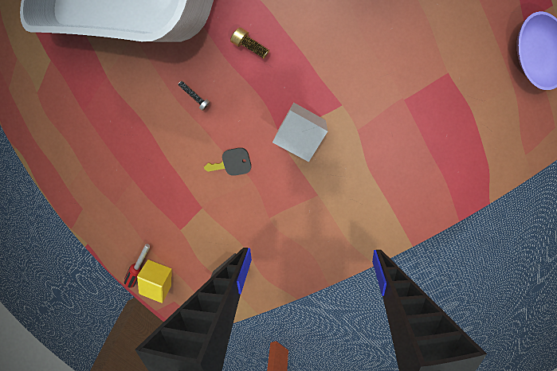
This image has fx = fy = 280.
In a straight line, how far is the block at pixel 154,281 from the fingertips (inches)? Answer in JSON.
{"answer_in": 10.2}

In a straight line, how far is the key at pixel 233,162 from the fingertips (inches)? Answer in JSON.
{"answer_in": 5.8}

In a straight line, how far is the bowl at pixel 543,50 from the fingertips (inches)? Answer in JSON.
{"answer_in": 12.3}

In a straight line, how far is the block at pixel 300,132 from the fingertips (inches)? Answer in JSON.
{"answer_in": 4.0}

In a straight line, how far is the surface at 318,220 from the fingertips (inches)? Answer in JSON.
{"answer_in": 5.5}

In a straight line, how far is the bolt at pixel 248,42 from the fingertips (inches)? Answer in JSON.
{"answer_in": 7.0}

